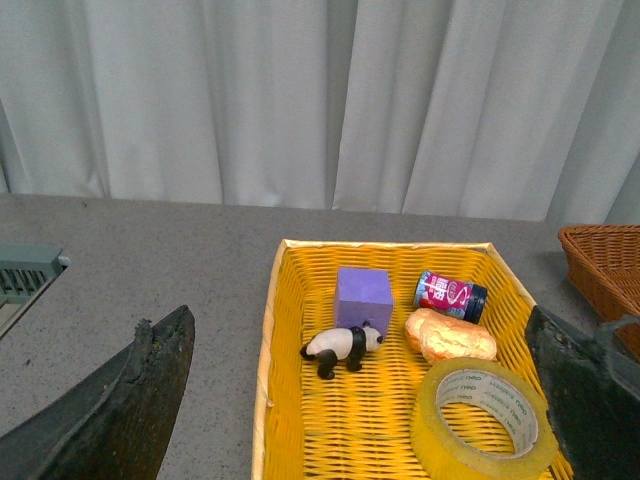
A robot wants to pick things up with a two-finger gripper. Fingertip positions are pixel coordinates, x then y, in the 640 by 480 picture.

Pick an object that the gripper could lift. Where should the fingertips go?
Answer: [[326, 306], [394, 331]]

